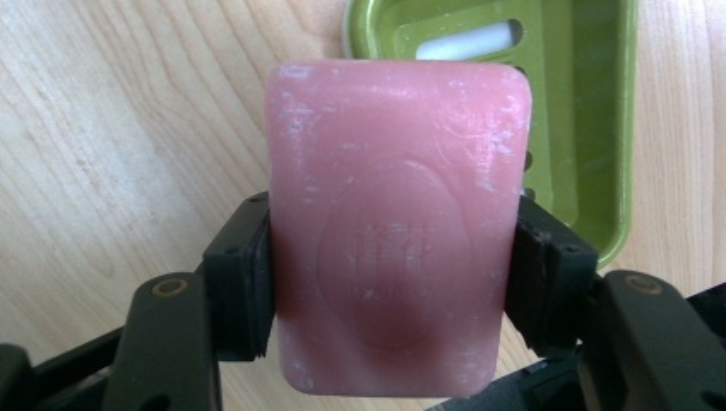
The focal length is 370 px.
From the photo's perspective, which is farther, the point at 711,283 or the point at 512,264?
the point at 711,283

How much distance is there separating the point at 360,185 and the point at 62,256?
0.508 feet

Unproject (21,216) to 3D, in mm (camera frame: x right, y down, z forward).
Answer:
(-138, 5, 149)

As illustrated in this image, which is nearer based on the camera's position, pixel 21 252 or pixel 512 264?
pixel 512 264

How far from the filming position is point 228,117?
0.148 meters

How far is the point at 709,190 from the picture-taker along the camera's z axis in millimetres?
191

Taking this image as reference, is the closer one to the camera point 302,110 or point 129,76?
point 302,110

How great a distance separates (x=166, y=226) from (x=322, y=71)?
0.406ft

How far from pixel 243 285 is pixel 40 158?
132mm

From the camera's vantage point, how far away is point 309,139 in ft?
0.229

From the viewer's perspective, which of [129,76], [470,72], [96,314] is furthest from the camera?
[96,314]

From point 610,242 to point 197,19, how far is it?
0.594 feet

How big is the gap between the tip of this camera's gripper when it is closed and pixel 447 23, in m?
0.082

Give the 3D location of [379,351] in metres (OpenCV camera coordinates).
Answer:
(0.004, 0.032, 0.082)

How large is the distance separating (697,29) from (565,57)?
7.2 cm

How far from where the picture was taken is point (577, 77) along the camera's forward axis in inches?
5.61

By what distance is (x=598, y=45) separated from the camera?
13.1 cm

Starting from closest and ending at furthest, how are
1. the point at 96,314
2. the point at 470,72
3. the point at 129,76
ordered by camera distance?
the point at 470,72 < the point at 129,76 < the point at 96,314

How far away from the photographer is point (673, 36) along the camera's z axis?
16.1 cm

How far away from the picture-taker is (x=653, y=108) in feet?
0.562

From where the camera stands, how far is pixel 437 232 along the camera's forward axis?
74 millimetres

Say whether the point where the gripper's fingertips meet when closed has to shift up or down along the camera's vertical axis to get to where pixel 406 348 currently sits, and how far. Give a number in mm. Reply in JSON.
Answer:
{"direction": "down", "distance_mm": 25}

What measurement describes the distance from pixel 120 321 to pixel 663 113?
27.0 centimetres

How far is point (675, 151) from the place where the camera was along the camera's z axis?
7.10 inches

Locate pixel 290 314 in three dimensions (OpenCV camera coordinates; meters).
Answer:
(-0.016, 0.024, 0.081)

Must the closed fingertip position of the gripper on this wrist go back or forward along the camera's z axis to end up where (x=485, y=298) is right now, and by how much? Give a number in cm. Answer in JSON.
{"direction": "back", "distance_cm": 3.4}

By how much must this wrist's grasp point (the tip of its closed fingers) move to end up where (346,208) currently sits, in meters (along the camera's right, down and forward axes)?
(-0.012, -0.006, -0.040)
